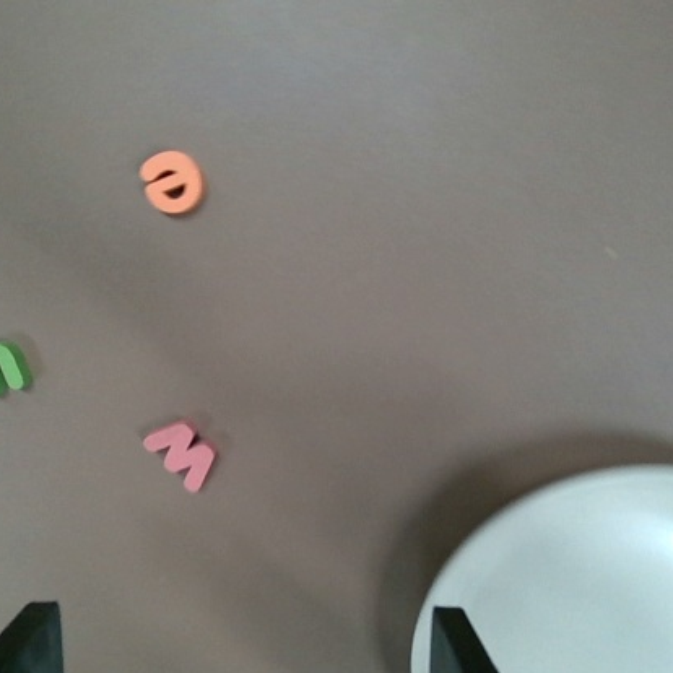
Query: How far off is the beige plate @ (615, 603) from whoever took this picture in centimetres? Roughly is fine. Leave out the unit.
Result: 30
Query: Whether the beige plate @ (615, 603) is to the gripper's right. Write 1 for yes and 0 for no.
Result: 1
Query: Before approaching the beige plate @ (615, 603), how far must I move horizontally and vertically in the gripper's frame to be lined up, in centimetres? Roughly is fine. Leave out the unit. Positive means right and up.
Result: 17, -6
